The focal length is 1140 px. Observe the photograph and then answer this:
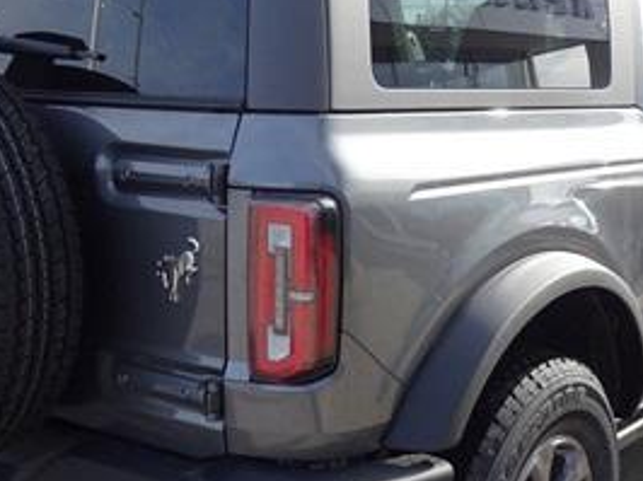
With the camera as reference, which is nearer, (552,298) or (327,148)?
(327,148)

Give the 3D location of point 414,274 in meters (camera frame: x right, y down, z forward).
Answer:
(0.19, 0.07, 2.38)

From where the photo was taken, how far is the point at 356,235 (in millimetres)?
2241

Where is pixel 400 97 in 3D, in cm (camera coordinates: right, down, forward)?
(17, -30, 245)

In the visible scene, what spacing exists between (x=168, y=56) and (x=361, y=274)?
2.09 feet

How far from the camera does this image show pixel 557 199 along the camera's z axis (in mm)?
2776

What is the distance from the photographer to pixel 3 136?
2.29 metres

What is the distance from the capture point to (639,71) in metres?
3.30

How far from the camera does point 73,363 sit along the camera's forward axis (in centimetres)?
243

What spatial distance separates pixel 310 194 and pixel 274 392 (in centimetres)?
40

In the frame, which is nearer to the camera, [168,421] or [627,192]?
[168,421]

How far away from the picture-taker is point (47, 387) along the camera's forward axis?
2386 mm

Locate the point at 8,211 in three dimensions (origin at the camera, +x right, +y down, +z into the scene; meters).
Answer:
(-0.61, -0.06, 2.25)

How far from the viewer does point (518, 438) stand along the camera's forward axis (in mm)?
2581

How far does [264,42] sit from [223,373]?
0.67 m

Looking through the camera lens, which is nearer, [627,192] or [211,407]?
[211,407]

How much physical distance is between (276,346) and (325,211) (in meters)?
0.29

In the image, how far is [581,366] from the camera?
2873 millimetres

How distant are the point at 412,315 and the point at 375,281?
0.47 ft

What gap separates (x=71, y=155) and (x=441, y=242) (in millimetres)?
833

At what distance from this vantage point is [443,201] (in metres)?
2.44
